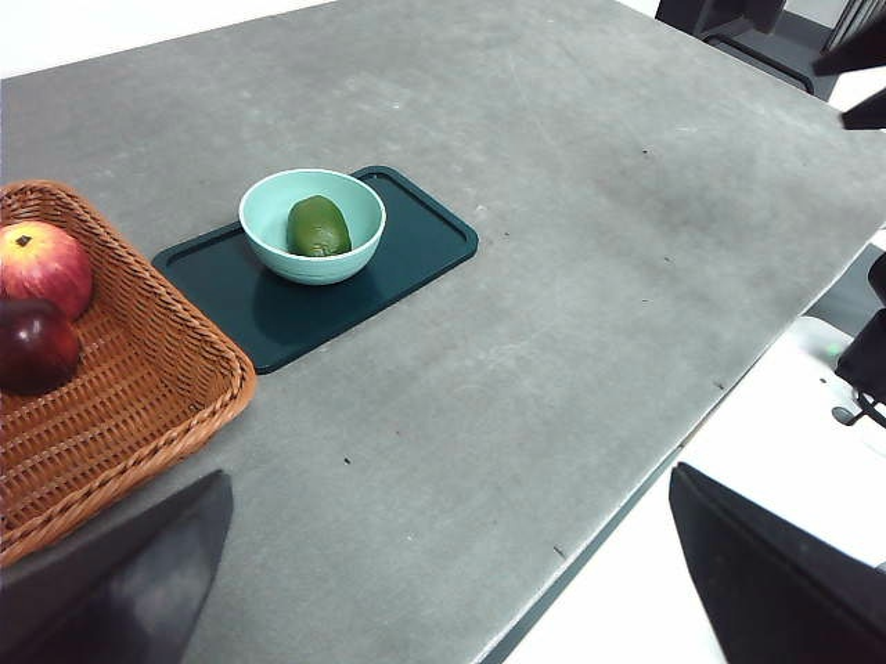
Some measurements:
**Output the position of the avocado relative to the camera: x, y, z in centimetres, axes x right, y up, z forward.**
(-11.8, 8.8, 53.7)

